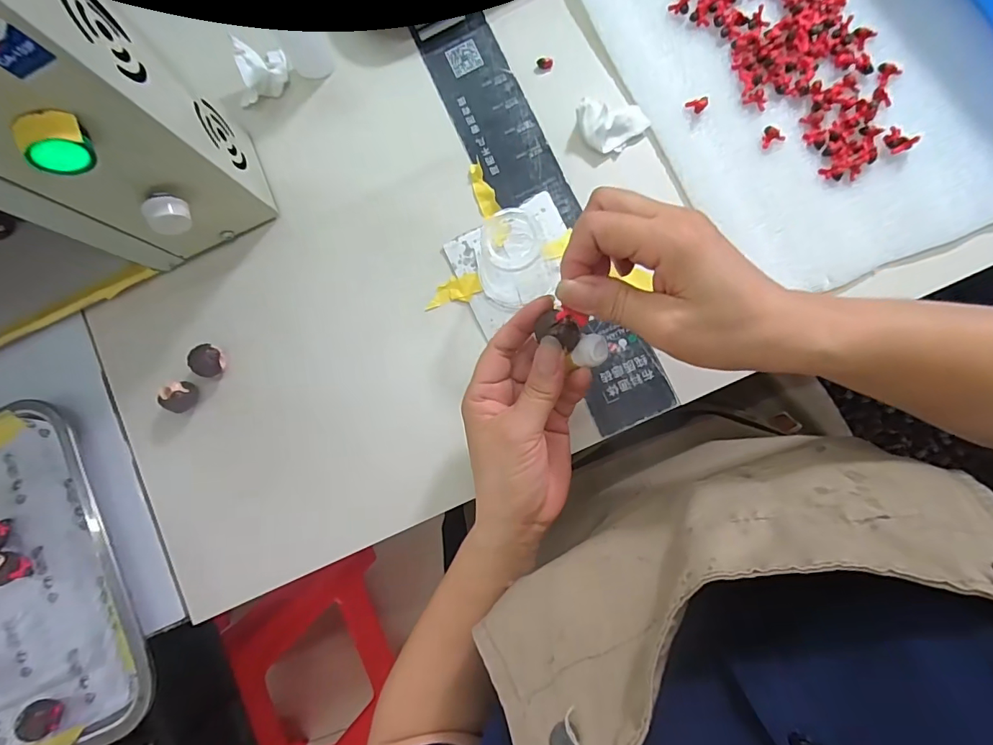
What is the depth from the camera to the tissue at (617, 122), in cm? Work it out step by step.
Opposite edges: (576, 123), (650, 123)
Physical span across the view ≈ 5.4 cm
Span in pixels = 650 - 576 = 74 px
Focal length ≈ 470 px
Distance = focal length × physical span / span in pixels = 470 × 5.4 / 74 = 34.3 cm
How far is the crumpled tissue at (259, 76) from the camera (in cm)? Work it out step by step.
Opposite edges: (242, 40), (242, 107)
Physical span across the view ≈ 5.3 cm
Span in pixels = 107 - 40 = 67 px
Distance = focal length × physical span / span in pixels = 470 × 5.3 / 67 = 37.2 cm
